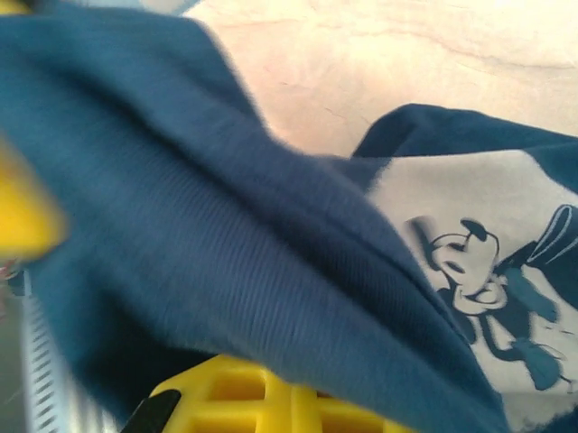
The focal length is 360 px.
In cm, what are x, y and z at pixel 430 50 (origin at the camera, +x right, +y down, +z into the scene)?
(14.1, -16.2, 34.0)

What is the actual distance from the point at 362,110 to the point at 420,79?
0.059 metres

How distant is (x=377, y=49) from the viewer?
36.5 centimetres

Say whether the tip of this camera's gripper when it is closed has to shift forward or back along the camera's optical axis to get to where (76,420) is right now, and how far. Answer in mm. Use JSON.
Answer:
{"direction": "forward", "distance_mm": 209}

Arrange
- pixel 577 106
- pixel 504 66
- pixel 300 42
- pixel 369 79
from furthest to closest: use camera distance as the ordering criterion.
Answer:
pixel 300 42 > pixel 369 79 > pixel 504 66 > pixel 577 106

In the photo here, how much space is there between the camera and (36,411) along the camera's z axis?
12.68 inches

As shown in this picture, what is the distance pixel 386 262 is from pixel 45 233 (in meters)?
0.074

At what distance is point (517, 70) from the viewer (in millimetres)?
296

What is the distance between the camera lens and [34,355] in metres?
0.352

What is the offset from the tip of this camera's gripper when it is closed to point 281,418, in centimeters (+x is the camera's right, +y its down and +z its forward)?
(-0.2, -0.3, -3.7)

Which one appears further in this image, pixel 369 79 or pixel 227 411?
pixel 369 79

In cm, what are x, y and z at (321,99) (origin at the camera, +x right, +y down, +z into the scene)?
(3.8, -12.1, 36.2)

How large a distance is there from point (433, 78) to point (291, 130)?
140 mm

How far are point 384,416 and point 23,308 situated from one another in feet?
1.485

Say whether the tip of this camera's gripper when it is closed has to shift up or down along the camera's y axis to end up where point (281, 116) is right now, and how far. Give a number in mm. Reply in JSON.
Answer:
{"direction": "up", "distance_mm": 141}

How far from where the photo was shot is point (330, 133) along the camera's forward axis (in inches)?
13.35

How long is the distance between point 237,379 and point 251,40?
460 millimetres

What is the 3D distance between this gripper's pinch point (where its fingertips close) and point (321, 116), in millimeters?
295

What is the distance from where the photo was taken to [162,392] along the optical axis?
0.063 m

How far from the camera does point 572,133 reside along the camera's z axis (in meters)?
0.259

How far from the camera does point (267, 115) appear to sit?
1.250 feet

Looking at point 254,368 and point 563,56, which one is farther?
point 563,56

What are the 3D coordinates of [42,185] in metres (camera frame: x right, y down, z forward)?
(-0.051, -0.007, 0.074)

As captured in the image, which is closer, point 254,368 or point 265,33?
point 254,368

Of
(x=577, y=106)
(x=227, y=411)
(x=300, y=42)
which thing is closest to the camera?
(x=227, y=411)

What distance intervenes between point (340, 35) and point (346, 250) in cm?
38.5

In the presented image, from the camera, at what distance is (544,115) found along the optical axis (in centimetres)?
27.2
